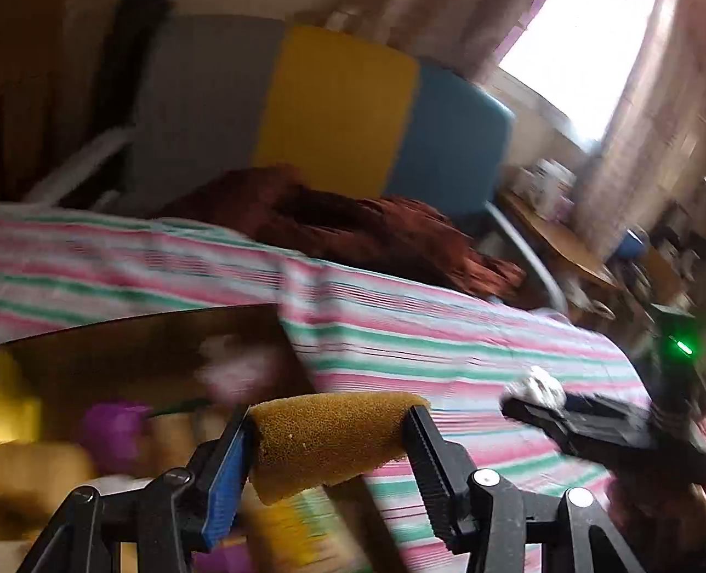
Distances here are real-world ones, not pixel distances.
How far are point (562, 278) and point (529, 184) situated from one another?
17.13 inches

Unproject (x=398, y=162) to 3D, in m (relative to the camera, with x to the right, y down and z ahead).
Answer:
(0.136, -0.363, 0.932)

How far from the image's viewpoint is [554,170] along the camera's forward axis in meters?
1.142

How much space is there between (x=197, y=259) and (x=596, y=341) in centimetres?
84.8

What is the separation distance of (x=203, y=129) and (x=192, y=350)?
0.742m

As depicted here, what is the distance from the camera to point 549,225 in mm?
1216

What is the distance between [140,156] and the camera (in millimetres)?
771

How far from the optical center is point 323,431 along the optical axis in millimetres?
108

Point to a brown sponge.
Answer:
[332, 443]

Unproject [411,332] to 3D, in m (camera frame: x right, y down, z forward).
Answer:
(0.076, 0.058, 0.428)

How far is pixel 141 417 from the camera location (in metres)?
0.211

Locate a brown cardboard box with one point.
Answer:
(146, 339)

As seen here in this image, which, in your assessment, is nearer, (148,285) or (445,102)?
(148,285)

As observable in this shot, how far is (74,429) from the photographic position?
190 mm

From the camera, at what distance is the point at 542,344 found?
21.10 inches

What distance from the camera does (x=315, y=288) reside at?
43.3 cm

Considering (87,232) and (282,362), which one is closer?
(282,362)

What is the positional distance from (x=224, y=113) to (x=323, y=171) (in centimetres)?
32.4
